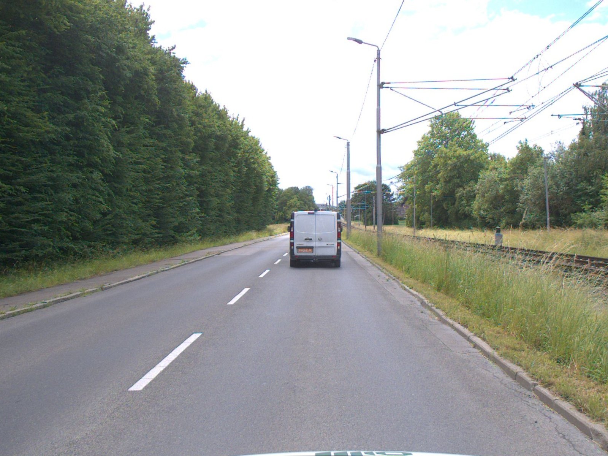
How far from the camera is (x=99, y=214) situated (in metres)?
24.5

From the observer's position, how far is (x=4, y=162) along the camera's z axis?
17.8 metres

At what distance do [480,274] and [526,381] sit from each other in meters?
4.09

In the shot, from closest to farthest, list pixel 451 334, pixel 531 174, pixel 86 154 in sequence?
pixel 451 334, pixel 86 154, pixel 531 174

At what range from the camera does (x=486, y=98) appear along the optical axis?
1056 inches

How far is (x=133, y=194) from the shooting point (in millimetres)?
28669

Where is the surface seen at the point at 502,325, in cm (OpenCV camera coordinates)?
(282, 131, 858)

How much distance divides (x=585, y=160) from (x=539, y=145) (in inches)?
481

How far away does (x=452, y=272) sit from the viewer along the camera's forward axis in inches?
487

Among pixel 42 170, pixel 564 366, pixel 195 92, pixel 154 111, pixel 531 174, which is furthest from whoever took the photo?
pixel 531 174

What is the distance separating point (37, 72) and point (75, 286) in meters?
7.25

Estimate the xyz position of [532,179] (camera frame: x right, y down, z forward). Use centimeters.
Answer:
(2239, -454, 5917)

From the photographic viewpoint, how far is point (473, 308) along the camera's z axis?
10.3 metres

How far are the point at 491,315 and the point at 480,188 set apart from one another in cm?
6738

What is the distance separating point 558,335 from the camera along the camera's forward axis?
6.81 meters

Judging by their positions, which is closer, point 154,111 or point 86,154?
point 86,154

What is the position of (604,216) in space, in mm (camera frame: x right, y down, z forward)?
(24432, -867, 48842)

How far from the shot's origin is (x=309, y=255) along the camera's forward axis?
20933 millimetres

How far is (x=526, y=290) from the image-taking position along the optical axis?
26.3 feet

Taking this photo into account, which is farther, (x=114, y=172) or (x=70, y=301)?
(x=114, y=172)

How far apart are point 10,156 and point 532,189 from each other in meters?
52.5

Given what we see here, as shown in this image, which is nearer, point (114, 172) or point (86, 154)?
point (86, 154)

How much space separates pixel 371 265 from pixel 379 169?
17.9 feet
